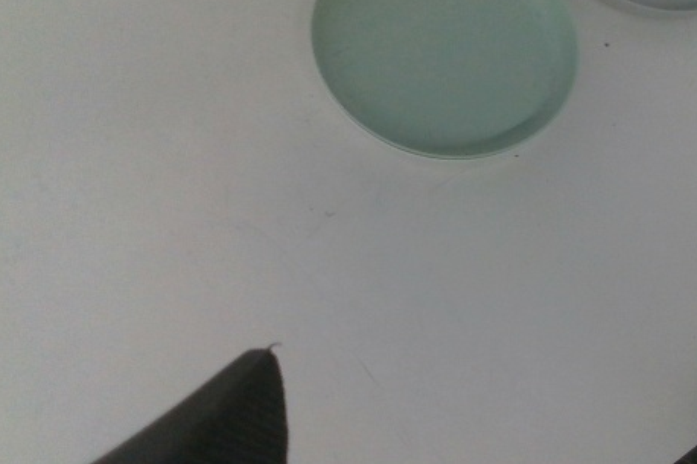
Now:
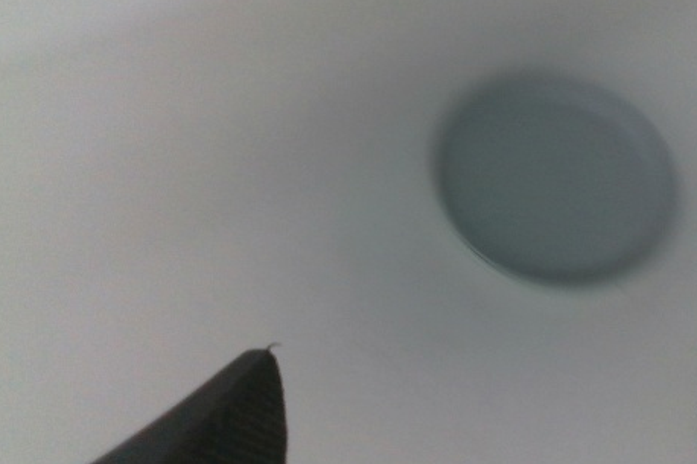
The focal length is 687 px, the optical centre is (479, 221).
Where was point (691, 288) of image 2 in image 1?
[576, 146]
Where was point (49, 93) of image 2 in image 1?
out of view
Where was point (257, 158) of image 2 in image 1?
[91, 18]
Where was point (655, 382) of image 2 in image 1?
[539, 242]
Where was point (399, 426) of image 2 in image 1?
[276, 303]
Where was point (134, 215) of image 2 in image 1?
out of view
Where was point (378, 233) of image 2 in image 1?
[239, 100]
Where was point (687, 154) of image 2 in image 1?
[574, 5]
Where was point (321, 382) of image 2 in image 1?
[187, 263]
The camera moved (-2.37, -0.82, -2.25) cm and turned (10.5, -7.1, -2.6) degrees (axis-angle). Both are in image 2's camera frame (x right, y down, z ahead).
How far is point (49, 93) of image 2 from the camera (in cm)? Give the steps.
In image 1: out of view, so can't triangulate
Depth by eye ≈ 54.7 cm
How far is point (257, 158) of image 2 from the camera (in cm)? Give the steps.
In image 1: (91, 18)
Lens distortion: small
Corrected for the turn = (91, 18) rotated by (-10.5, 7.1, 2.6) degrees = (214, 143)
Parallax in x = 214 - 257 = -43 px
Pixels from centre = 214 - 479 = -265 px
Depth = (focal length × move right - pixels from centre × move ahead) / parallax = (687 × (-2.37) - (-265) × (-2.25)) / (-43) = (-1628.19 - 596.25) / (-43) = -2224.44 / (-43) = 51.7 cm
